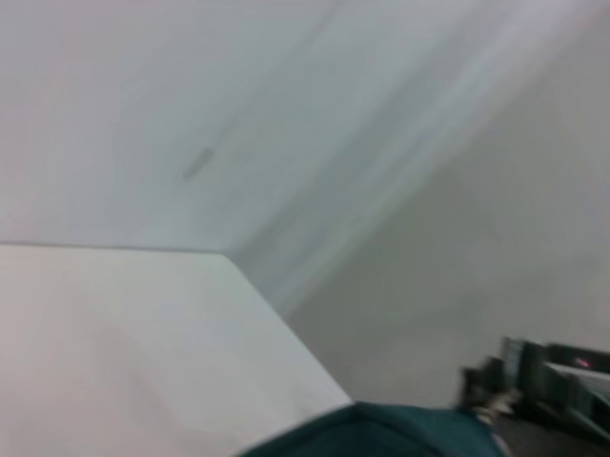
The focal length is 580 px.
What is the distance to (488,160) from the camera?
1492 millimetres

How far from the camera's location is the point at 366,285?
1556mm

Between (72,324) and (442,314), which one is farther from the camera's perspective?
(442,314)

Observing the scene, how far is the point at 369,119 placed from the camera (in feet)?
2.677

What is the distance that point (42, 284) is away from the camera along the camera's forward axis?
0.469 meters

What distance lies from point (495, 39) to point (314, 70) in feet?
1.523

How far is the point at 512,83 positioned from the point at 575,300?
22.43 inches

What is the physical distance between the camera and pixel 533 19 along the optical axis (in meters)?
0.987

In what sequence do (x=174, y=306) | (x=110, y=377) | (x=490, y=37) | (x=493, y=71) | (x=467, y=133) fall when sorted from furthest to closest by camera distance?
(x=467, y=133) > (x=493, y=71) > (x=490, y=37) > (x=174, y=306) > (x=110, y=377)

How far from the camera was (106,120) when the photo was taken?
0.431 metres

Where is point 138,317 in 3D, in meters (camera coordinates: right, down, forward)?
(-0.150, 0.081, 0.546)

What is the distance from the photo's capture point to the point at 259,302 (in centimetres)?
83.2

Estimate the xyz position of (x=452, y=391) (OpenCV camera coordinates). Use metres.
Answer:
(0.398, 0.418, 1.518)

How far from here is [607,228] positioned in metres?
1.440

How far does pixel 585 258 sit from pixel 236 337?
1098 mm

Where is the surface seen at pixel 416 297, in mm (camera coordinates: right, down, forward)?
(308, 176, 1531)

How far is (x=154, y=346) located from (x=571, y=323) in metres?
1.238

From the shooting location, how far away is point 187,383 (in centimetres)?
52.8

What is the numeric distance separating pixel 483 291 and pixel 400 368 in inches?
11.66

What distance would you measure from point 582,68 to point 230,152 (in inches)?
46.41

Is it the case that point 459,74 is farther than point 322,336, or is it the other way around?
point 322,336

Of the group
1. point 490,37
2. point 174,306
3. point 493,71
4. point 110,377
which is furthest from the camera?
point 493,71
